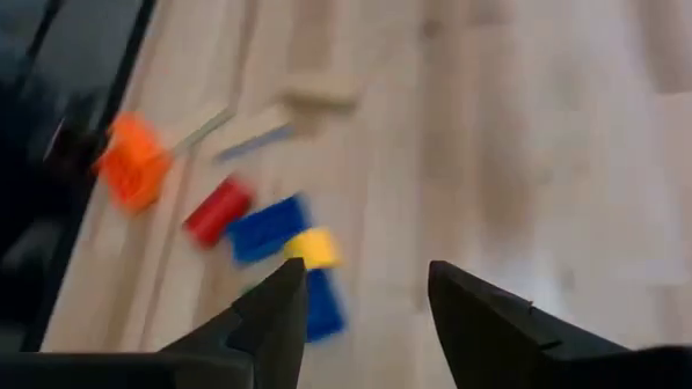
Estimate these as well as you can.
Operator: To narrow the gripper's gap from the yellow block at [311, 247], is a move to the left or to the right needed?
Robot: Left
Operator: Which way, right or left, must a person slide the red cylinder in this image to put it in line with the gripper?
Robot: Right
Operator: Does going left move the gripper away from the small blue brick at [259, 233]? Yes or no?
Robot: No
